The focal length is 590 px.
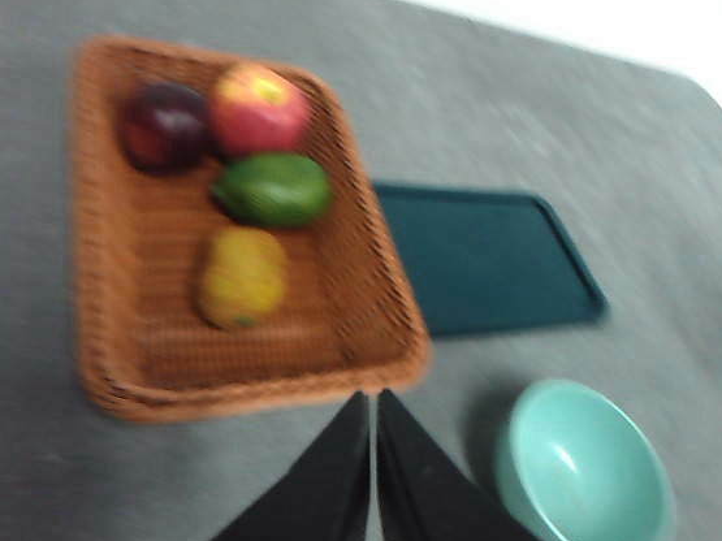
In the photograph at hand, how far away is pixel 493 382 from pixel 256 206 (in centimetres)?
22.6

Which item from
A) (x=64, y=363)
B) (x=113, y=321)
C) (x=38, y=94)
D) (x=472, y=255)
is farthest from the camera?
(x=472, y=255)

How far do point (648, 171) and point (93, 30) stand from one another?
68.1 cm

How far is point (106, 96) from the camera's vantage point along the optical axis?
0.41m

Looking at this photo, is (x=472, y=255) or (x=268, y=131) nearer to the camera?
(x=268, y=131)

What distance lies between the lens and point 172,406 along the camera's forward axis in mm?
290

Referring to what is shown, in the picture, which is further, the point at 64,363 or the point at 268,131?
the point at 268,131

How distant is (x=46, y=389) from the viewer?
0.33 meters

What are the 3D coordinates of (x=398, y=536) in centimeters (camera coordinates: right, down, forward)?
(0.6, 4.2, 9.3)

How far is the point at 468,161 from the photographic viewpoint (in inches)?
24.82

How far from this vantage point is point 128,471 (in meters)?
0.32

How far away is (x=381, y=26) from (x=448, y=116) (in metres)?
0.16

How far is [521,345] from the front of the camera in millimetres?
496

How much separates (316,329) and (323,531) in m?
0.34

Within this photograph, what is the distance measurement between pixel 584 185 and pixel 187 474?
559mm

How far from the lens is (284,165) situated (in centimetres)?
41.5

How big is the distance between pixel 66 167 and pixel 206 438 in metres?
0.22

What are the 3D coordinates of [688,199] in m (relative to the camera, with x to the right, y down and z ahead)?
(0.441, -0.095, 0.788)

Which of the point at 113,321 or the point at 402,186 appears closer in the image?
the point at 113,321

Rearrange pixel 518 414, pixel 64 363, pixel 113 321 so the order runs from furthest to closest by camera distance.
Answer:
pixel 518 414 → pixel 64 363 → pixel 113 321

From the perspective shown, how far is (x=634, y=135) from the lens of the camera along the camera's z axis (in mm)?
840

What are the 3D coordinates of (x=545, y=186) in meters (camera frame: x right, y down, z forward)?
(0.208, -0.095, 0.662)

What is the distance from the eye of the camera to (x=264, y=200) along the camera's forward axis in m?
0.41
